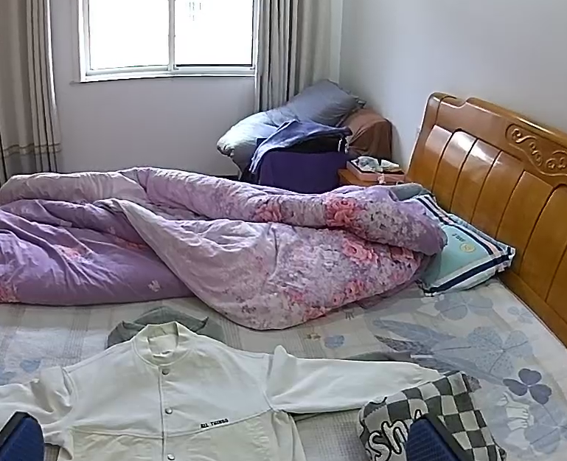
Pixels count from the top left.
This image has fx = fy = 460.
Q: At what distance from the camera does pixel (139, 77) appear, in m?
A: 3.32 m
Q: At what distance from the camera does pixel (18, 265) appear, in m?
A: 1.26 m
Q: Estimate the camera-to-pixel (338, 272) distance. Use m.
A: 1.30 m
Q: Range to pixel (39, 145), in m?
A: 3.20 m
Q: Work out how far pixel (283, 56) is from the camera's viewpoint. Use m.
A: 3.44 m
